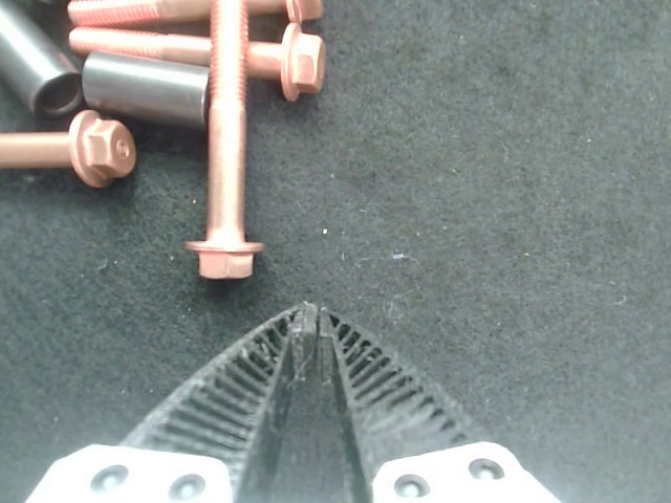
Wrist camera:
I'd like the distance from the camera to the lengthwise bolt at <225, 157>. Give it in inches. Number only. 5.8
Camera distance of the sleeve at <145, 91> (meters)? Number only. 0.146
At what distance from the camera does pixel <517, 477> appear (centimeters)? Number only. 7.6
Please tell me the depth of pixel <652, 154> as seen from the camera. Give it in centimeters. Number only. 16.6
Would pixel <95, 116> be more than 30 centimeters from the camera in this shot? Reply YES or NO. NO
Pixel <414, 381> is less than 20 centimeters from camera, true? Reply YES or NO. YES
